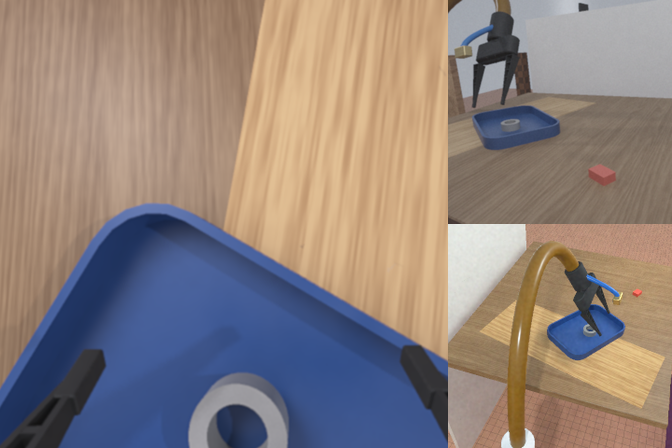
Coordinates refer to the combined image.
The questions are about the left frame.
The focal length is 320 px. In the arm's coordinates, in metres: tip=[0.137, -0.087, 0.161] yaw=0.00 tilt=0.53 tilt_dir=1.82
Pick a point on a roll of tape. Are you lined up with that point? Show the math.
Roll of tape: pixel (247, 394)
Going straight down, the gripper lands at: (272, 321)
Error right in the image: about -0.012 m
Error up in the image: about -0.034 m
Image right, in the arm's axes = (cos(yaw), sin(yaw)) = (cos(0.00), sin(0.00)) = (1.000, 0.000)
Image up, in the arm's axes = (-sin(yaw), cos(yaw)) = (0.000, 1.000)
Move = error right * image right + error up * image up = -0.012 * (1.000, 0.000) + (-0.034) * (0.000, 1.000) = (-0.012, -0.034) m
New position = tip + move = (0.137, -0.087) + (-0.012, -0.034) = (0.125, -0.121) m
Length of the move = sqrt((-0.012)^2 + (-0.034)^2) = 0.036 m
Lined up (within 0.02 m)? 0.036 >= 0.02, so no
